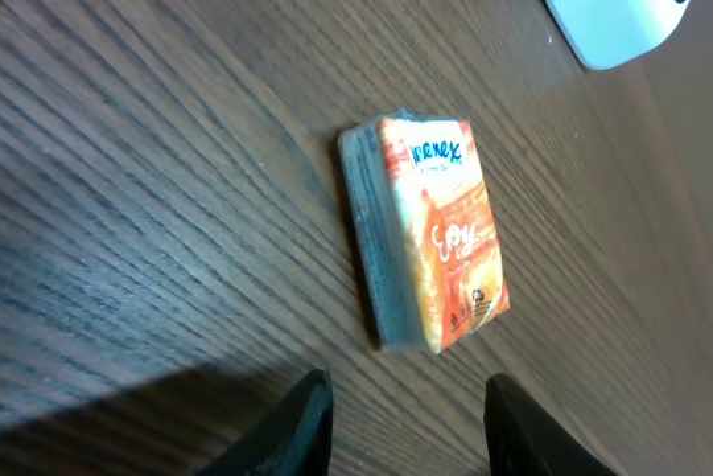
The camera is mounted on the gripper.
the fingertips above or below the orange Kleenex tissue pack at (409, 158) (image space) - Below.
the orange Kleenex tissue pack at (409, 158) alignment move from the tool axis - Left 0.0 in, then up 1.5 in.
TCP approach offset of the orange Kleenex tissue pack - 2.2 in.
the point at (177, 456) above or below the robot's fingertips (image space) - Below.
